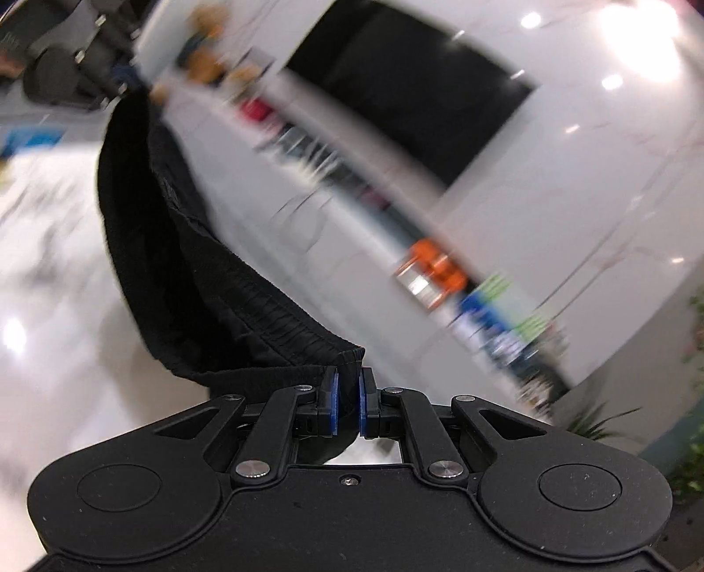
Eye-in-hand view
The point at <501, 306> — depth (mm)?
1389 millimeters

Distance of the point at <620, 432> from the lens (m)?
1.161 meters

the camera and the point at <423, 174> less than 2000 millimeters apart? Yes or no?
yes

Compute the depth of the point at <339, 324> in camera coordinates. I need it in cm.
144.9 centimeters

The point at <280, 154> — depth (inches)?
62.3 inches

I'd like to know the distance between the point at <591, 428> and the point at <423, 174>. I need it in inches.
57.3 inches

